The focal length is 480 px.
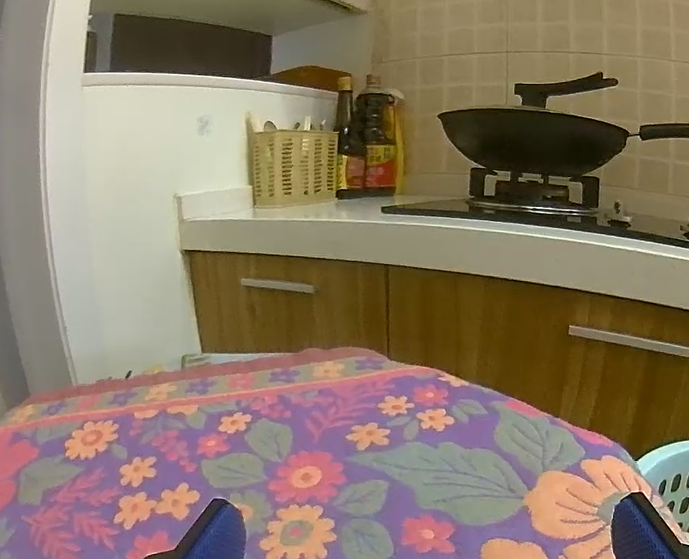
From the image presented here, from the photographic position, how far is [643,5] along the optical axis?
0.78 meters

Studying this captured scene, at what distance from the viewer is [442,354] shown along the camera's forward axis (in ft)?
1.88

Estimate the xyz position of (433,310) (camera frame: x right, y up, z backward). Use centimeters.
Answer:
(10.5, -3.7, -56.5)

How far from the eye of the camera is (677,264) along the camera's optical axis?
37.7 centimetres

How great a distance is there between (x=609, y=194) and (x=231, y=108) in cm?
78.3

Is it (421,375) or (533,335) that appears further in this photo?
(533,335)

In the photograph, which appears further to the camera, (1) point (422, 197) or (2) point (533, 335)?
(1) point (422, 197)

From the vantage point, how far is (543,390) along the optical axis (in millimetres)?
501

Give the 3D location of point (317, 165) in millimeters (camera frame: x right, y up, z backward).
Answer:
(-58, 227, -940)

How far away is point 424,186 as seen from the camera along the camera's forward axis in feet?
3.83

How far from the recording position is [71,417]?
36.8 centimetres

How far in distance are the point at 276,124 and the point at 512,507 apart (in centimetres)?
88.5

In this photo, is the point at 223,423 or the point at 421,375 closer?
the point at 223,423

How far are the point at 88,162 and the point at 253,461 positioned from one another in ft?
1.84

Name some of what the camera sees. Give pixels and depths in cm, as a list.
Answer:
- flowered cloth (304, 525): 23.0 cm

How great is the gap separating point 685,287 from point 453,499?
0.32 meters

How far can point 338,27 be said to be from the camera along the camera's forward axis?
1.21 m

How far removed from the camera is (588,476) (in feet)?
0.78
